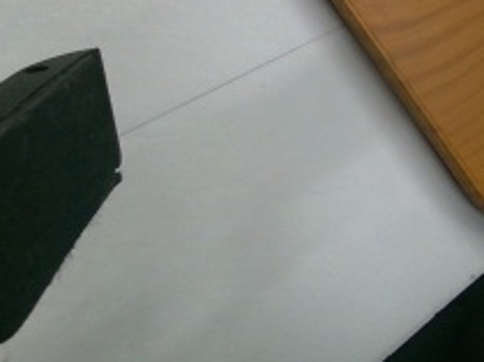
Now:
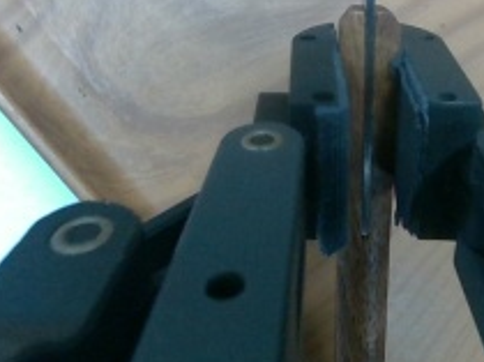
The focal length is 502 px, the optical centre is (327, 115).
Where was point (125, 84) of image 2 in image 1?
out of view
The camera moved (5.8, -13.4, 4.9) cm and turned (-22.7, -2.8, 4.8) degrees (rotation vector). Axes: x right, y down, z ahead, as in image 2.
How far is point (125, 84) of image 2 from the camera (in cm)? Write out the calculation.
Match in image 1: out of view, so can't triangulate
Depth ≈ 12.0 cm
